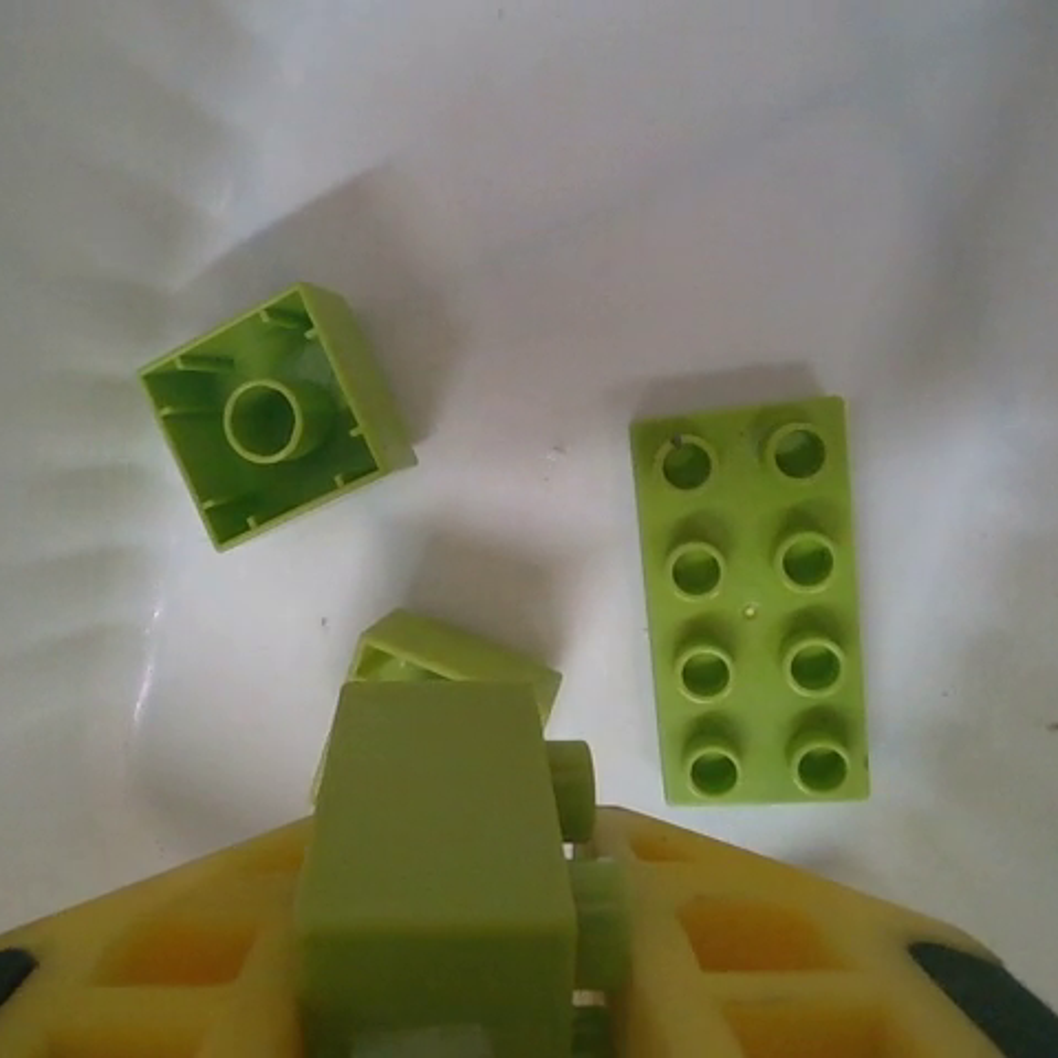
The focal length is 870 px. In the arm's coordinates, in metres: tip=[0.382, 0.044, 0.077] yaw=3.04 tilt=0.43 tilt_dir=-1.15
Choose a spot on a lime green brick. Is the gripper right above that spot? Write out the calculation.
Lime green brick: at (428, 816)
Going straight down, the gripper lands at: (463, 859)
Gap right in the image ≈ 0.004 m
Gap up in the image ≈ 0.014 m
Image right, in the arm's axes = (cos(yaw), sin(yaw)) = (cos(3.04), sin(3.04)) = (-0.995, 0.101)
Image up, in the arm's axes = (-sin(yaw), cos(yaw)) = (-0.101, -0.995)
Move = gap right × image right + gap up × image up = 0.004 × (-0.995, 0.101) + 0.014 × (-0.101, -0.995) = (-0.005, -0.014) m
New position = tip + move = (0.382, 0.044) + (-0.005, -0.014) = (0.377, 0.030) m
Length of the move = √((-0.005)² + (-0.014)²) = 0.015 m
Lined up (within 0.02 m)? 0.015 < 0.02, so yes
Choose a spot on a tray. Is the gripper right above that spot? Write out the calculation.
Tray: at (5, 265)
Going straight down, the gripper lands at: (463, 859)
Gap right in the image ≈ -0.063 m
Gap up in the image ≈ 0.069 m
Image right, in the arm's axes = (cos(yaw), sin(yaw)) = (cos(3.04), sin(3.04)) = (-0.995, 0.101)
Image up, in the arm's axes = (-sin(yaw), cos(yaw)) = (-0.101, -0.995)
Move = gap right × image right + gap up × image up = -0.063 × (-0.995, 0.101) + 0.069 × (-0.101, -0.995) = (0.056, -0.075) m
New position = tip + move = (0.382, 0.044) + (0.056, -0.075) = (0.438, -0.031) m
Length of the move = √(0.056² + (-0.075)²) = 0.094 m
Lined up (within 0.02 m)? 0.094 ≥ 0.02, so no
